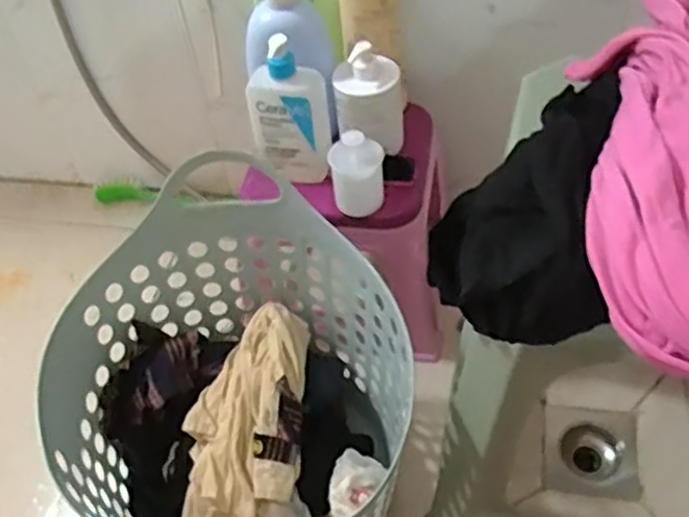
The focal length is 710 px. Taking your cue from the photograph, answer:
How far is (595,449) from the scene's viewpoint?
38.25 inches

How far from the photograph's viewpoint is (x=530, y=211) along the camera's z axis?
478mm

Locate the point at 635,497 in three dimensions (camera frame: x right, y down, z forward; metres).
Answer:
(0.378, 0.311, 0.920)

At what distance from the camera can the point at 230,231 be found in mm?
892

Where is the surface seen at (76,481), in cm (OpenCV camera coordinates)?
(-26.7, 22.1, 70.9)

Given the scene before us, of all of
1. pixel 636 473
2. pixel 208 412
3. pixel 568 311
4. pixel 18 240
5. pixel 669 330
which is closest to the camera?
pixel 669 330

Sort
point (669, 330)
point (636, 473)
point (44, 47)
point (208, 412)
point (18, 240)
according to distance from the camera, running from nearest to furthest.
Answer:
point (669, 330) < point (208, 412) < point (636, 473) < point (44, 47) < point (18, 240)

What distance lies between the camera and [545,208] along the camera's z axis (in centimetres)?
46.8

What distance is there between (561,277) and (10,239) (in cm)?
111.5

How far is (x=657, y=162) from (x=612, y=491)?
64.7 centimetres

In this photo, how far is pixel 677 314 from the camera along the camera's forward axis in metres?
0.400

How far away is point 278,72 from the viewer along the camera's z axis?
818mm

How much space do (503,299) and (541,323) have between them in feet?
0.101

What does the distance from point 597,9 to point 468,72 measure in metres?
0.188

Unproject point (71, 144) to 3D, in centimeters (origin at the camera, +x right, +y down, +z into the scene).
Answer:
(-50.3, -21.0, 132.1)

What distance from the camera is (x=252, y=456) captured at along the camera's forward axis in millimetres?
802

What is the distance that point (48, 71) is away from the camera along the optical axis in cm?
119.0

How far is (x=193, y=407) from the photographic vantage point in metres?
0.834

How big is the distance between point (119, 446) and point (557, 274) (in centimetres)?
61.6

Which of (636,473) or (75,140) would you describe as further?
(75,140)

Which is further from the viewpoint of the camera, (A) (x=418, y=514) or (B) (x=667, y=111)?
(A) (x=418, y=514)

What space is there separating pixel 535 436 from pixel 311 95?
54.9cm
